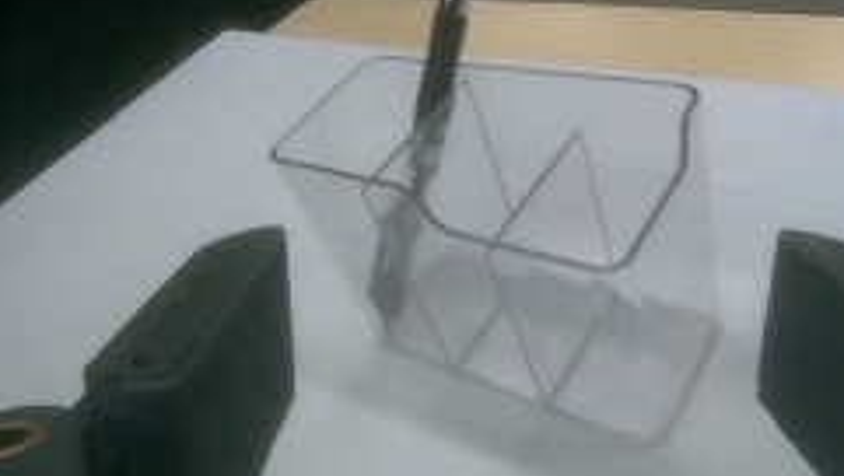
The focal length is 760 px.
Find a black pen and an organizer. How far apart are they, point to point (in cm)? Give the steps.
Black pen: pixel (450, 19), depth ≈ 24.7 cm
Organizer: pixel (513, 222), depth ≈ 22.6 cm
Difference across the image ≈ 6.9 cm
Depth difference = 24.7 - 22.6 = 2.1 cm
Straight-line distance = sqrt(difference across the image^2 + depth difference^2) = sqrt(6.9^2 + 2.1^2) = 7.2 cm
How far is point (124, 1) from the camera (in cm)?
128.9
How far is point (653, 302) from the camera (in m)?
0.213
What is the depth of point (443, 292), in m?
0.251
